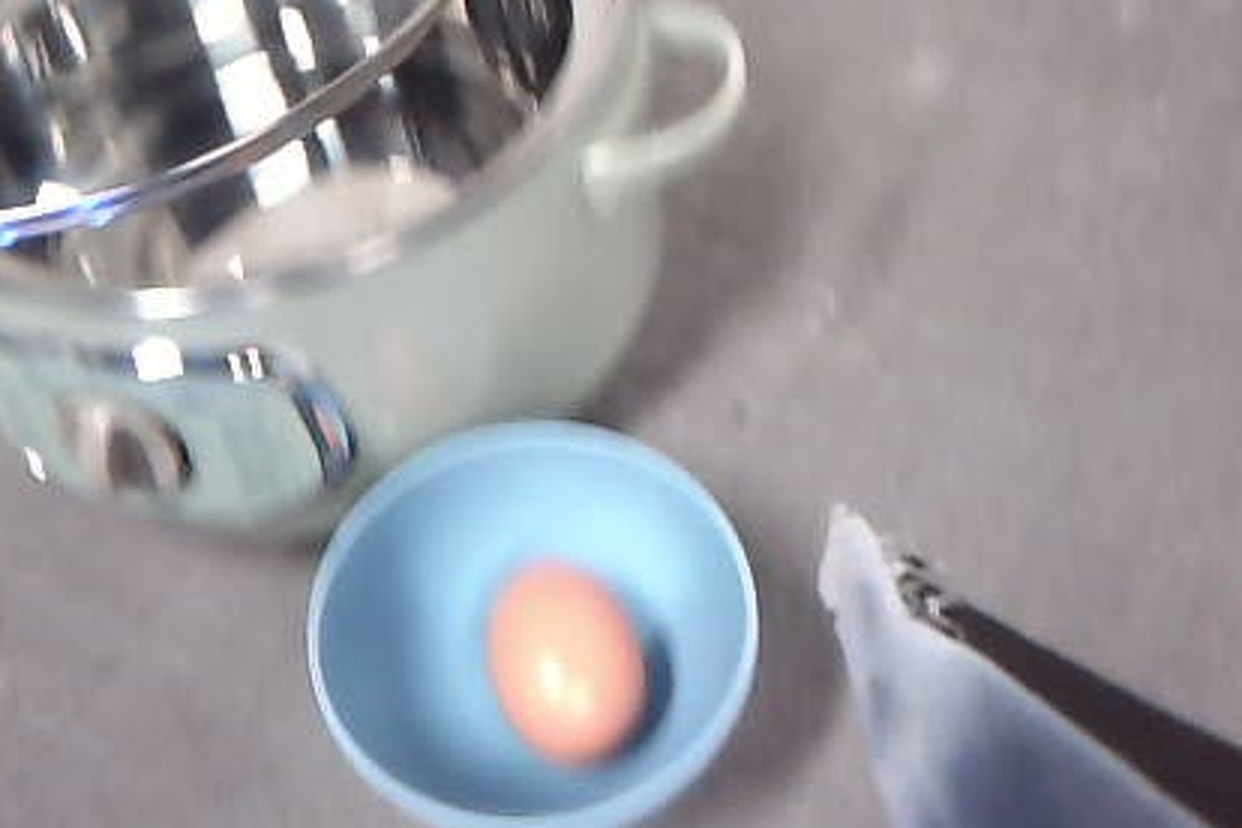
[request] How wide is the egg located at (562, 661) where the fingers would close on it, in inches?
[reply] About 1.7 in.
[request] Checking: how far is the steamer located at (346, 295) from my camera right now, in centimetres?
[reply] About 35.4 cm.
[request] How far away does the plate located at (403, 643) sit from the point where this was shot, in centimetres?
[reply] About 39.6 cm.
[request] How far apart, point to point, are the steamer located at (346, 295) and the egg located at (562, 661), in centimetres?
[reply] About 11.6 cm.
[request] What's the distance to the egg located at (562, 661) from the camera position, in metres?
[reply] About 0.368 m.
